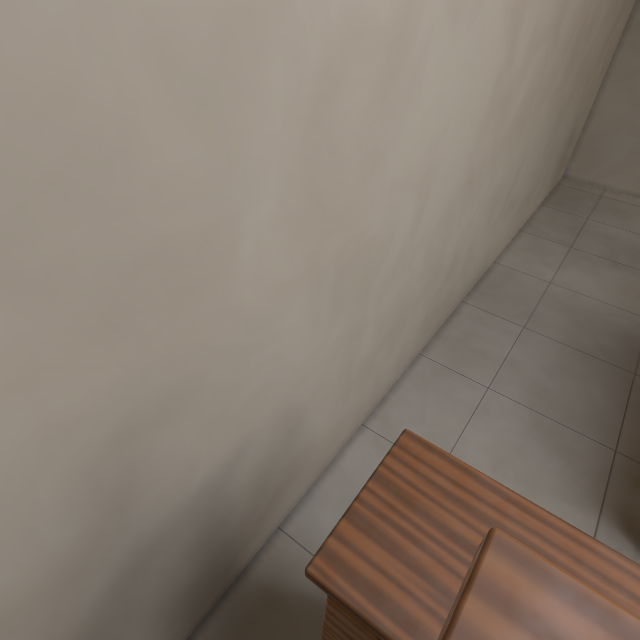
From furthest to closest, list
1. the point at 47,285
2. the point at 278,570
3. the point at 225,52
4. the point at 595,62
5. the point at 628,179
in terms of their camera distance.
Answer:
the point at 628,179 > the point at 595,62 > the point at 278,570 > the point at 225,52 > the point at 47,285

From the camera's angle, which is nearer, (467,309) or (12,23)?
(12,23)

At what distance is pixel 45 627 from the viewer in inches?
32.25

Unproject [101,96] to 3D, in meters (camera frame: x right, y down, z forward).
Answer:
(-0.250, -0.255, 0.505)

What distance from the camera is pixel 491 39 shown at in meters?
1.391

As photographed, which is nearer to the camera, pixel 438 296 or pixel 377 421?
pixel 377 421

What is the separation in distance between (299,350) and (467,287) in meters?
1.903

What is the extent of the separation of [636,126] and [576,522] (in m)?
3.748

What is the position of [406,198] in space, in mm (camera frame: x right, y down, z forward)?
(268, -376, 1369)

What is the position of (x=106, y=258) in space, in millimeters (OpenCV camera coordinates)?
(-289, -83, 598)

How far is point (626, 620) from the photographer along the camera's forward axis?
1.022ft

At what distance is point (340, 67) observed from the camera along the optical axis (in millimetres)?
836

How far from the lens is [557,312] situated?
9.127 feet

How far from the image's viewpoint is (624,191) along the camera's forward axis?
4202mm

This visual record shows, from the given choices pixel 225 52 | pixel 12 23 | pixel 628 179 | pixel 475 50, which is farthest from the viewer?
pixel 628 179

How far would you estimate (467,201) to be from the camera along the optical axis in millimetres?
1955

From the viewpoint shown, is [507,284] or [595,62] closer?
[507,284]

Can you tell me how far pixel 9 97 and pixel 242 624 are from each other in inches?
62.46

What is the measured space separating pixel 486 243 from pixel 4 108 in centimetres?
264.4

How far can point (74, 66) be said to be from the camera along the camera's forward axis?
470mm

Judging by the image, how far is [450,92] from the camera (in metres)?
1.304

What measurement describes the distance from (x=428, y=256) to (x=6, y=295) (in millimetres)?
1558

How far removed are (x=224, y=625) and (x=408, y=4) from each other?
1812 mm
